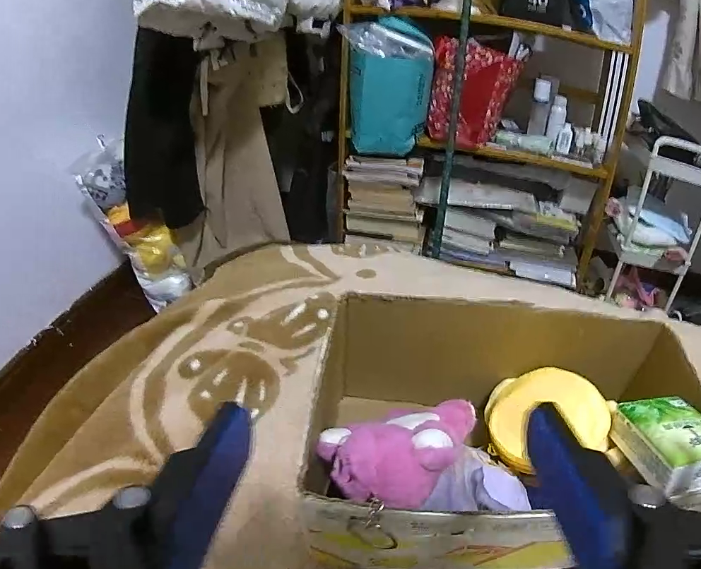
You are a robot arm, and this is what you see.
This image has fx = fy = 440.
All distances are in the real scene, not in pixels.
[request] Please determine how far apart the spot at (x=618, y=386) and the spot at (x=573, y=347) are.
[reply] about 6.8 cm
[request] Where along the depth axis is the spot at (x=269, y=401), counting from the camera?
[reply] about 35.3 cm
[request] What's the as-the-crow-flies distance from the spot at (x=269, y=401) to the spot at (x=213, y=387)?
[reply] about 5.6 cm
[request] How far back from the lens is the spot at (x=106, y=406)?
[reply] about 35.5 cm
